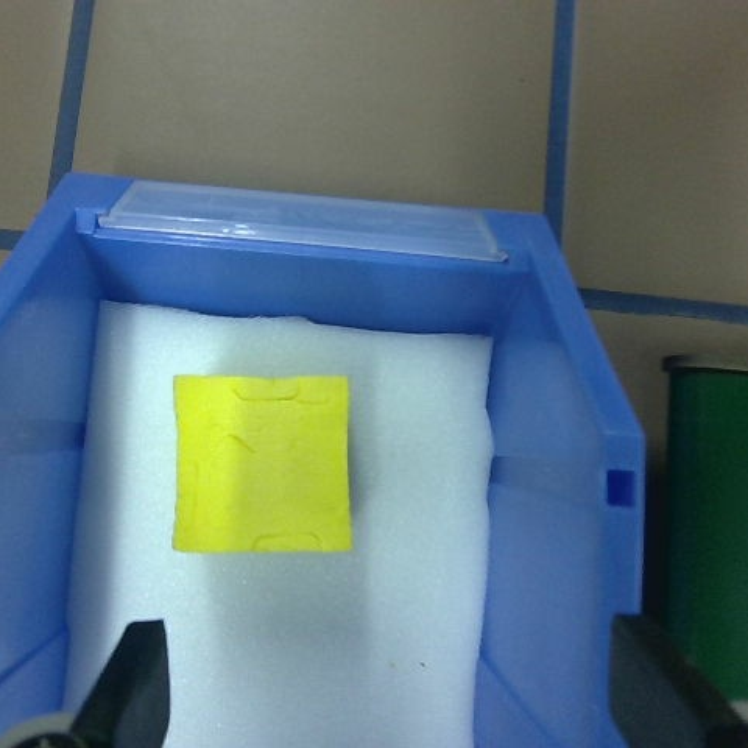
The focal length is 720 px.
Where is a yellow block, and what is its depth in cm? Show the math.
Location: (262, 443)
Edge pixels: (262, 379), (262, 550)
Size in pixels = 550 - 379 = 171 px
Physical size ~ 5.7 cm
Depth = focal length * physical size / size in pixels = 720 * 5.7 / 171 = 24.0 cm
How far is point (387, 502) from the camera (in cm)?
30.3
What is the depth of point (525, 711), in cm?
24.6
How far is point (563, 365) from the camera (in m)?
0.239
